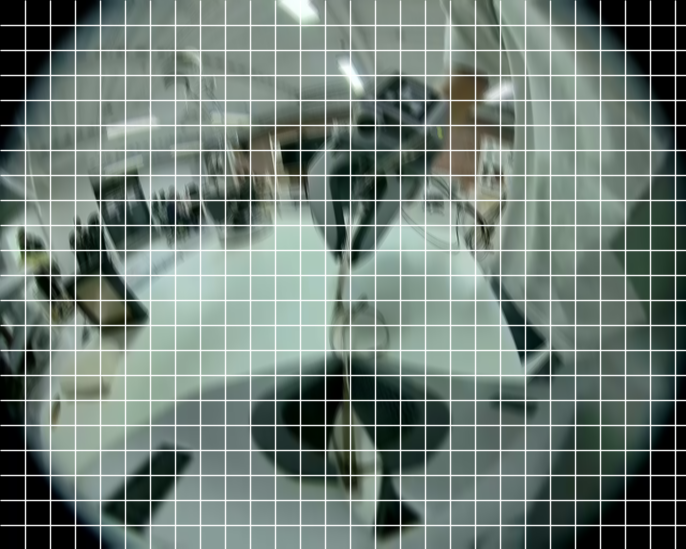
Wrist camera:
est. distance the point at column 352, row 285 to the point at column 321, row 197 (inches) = 4.5
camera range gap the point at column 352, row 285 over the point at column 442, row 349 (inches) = 3.1
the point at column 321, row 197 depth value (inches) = 4.8
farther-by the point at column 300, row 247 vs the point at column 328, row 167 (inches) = 6.8
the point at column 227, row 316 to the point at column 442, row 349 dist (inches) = 8.9
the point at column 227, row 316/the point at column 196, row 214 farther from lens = point at column 196, row 214
